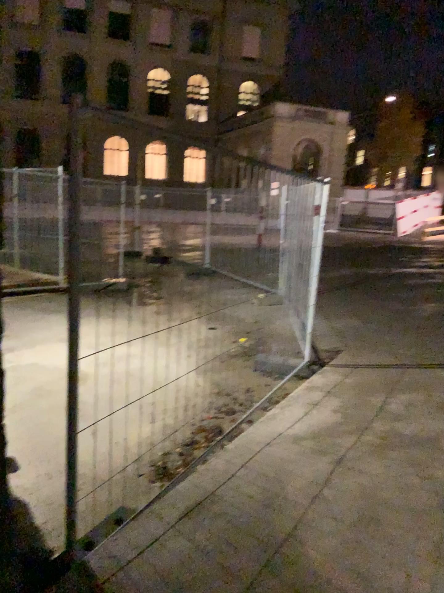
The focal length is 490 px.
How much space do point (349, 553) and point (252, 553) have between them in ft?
1.41

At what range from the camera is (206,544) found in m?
2.07

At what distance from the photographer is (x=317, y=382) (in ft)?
15.1

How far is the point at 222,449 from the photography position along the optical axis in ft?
10.0

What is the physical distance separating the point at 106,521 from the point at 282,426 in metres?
1.53

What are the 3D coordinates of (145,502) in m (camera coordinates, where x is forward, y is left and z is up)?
(2.41, 0.37, -1.04)

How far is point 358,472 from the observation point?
2859 millimetres

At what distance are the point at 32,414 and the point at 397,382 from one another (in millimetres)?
3272

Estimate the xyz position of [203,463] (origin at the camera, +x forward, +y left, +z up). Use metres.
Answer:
(2.86, 0.10, -1.00)

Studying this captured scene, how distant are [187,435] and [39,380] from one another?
5.59 ft

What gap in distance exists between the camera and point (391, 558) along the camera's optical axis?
2.12 meters

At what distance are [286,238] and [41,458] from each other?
2.47 m

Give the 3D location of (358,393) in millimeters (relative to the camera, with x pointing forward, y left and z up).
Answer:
(4320, -1203, -908)

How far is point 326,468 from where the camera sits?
9.46 feet

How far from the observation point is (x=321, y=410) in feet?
12.7

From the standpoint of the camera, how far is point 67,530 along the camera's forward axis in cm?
199

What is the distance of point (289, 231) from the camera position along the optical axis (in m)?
4.15
